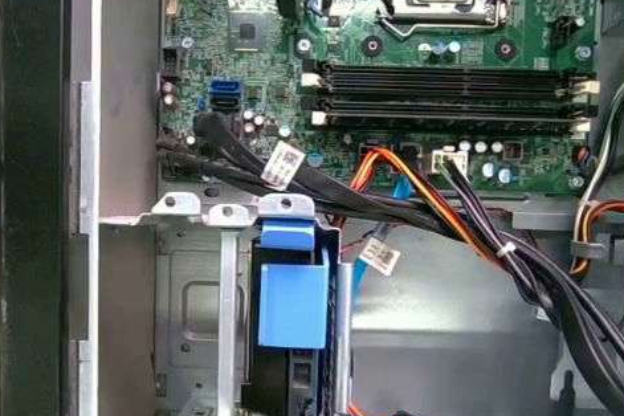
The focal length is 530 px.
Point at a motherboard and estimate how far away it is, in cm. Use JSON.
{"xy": [443, 68], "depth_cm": 28.9}
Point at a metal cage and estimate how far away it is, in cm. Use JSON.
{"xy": [188, 206], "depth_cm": 16.2}
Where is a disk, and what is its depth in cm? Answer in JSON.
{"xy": [290, 298], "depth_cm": 16.3}
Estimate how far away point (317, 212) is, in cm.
26.5
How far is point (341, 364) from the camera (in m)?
0.175
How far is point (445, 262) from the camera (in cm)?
31.8
